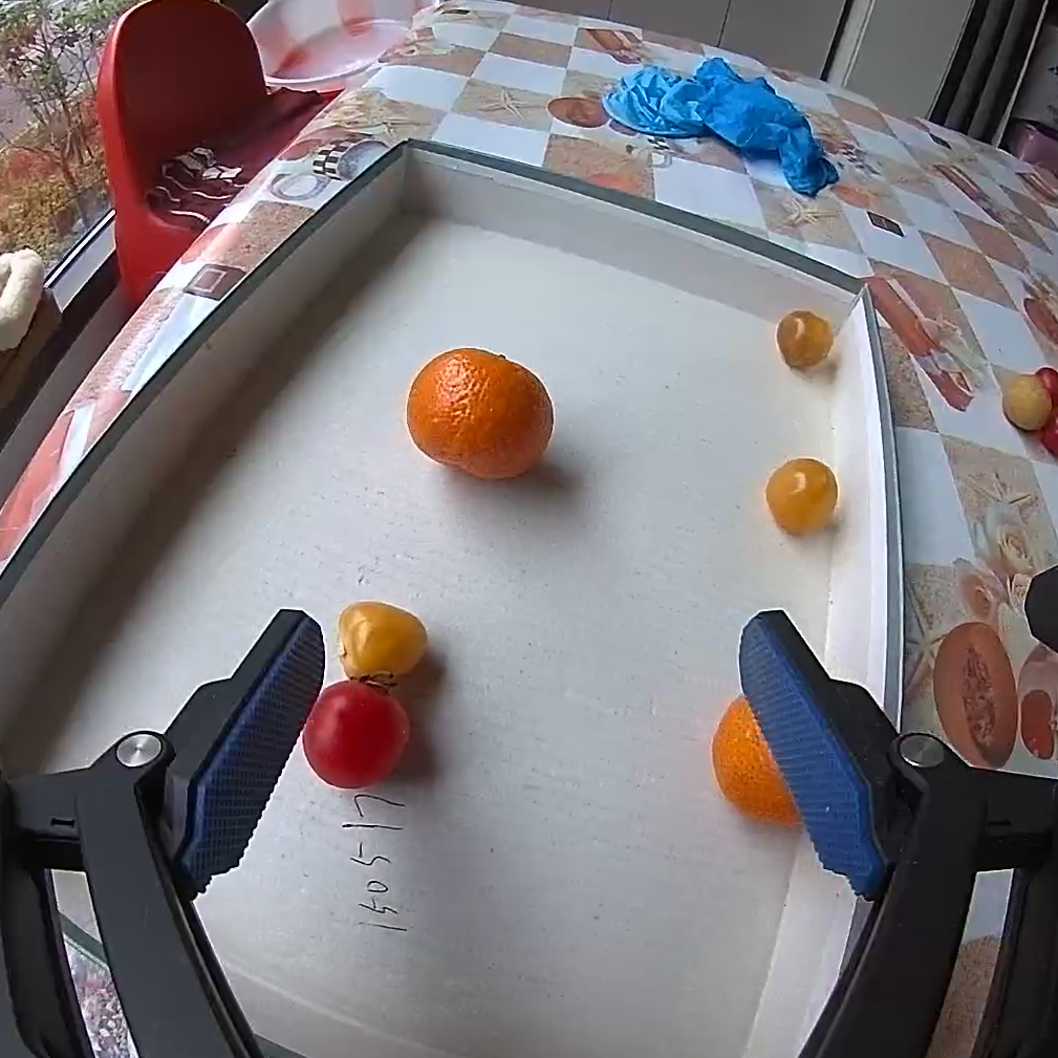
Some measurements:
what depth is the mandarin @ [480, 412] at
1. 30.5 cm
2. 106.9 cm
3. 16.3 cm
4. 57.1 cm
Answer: 3.
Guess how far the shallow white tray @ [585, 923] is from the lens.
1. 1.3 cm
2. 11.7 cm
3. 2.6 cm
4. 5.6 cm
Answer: 2.
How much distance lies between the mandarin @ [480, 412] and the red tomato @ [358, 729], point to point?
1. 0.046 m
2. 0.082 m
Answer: 2.
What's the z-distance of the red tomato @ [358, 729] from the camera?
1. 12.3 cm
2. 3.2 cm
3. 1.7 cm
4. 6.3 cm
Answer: 1.
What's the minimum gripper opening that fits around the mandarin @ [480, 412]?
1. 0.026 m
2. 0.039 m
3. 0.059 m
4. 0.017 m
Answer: 2.
